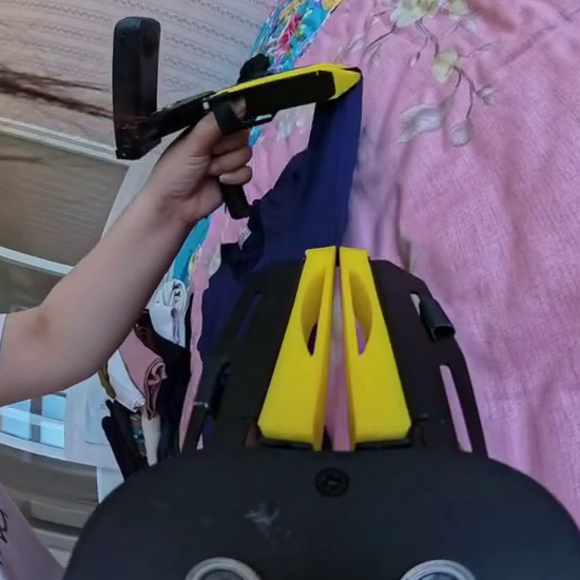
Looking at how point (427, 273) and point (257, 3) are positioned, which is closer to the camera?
point (427, 273)

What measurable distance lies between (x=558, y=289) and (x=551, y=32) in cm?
18.3

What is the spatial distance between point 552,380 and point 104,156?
258.7cm

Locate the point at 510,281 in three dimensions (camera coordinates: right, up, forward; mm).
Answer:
(114, 1, 126)

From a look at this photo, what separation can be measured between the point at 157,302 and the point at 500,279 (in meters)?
1.003

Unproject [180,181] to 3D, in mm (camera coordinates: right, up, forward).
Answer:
(-100, 92, 244)

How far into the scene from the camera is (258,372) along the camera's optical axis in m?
0.076

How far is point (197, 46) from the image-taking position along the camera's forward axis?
53.13 inches

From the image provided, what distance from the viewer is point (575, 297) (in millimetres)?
94

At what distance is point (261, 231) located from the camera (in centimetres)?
49.1

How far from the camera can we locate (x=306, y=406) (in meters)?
0.067

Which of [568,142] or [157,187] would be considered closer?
[568,142]

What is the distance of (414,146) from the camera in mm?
205

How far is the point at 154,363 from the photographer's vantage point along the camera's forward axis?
2.656ft

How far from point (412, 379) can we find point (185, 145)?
246mm

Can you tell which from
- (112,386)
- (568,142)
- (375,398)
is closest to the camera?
(375,398)

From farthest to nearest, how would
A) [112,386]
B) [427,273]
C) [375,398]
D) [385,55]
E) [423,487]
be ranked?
[112,386] → [385,55] → [427,273] → [375,398] → [423,487]

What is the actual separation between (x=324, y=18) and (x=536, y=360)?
71.1 centimetres

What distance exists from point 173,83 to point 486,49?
200.6 centimetres

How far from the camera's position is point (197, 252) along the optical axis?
1.118 meters

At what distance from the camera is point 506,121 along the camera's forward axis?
0.442ft

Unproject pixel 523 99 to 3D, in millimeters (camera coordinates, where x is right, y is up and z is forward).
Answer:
(147, 118, 123)
